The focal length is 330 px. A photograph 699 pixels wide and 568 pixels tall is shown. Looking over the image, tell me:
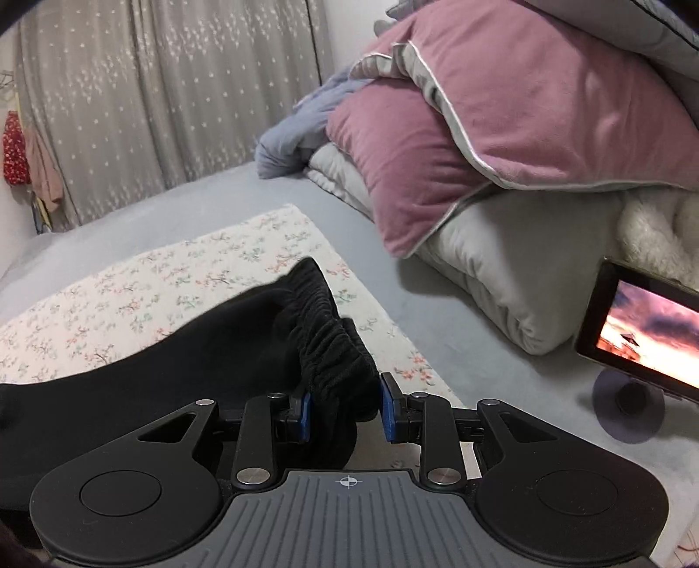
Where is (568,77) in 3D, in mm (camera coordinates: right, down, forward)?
(146, -153, 147)

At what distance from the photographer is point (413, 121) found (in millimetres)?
317

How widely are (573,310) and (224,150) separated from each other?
2279mm

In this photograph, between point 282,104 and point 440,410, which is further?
point 282,104

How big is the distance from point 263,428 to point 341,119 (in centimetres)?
57.6

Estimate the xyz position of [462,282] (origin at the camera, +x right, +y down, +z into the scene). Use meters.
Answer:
(0.122, -0.023, 0.354)

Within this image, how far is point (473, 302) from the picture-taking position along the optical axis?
340mm

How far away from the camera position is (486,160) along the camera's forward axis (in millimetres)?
170

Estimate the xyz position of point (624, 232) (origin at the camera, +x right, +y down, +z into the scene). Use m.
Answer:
(0.232, -0.060, 0.206)

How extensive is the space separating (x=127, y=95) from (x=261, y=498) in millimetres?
2439

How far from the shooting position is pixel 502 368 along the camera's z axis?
0.257 m

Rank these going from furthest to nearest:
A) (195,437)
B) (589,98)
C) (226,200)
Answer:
(226,200) > (589,98) > (195,437)

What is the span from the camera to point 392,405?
99 mm

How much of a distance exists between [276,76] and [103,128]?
49.07 inches

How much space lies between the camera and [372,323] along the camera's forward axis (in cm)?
32.8

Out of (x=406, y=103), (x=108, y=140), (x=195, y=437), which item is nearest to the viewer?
(x=195, y=437)

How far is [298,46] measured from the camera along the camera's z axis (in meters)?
1.749

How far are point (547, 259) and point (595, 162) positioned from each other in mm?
90

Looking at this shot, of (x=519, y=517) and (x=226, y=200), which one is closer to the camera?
(x=519, y=517)

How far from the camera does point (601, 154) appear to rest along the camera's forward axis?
0.520ft

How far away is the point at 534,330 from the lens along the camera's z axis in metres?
0.226

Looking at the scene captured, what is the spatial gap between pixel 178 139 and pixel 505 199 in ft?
7.256

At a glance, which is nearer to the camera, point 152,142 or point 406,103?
point 406,103
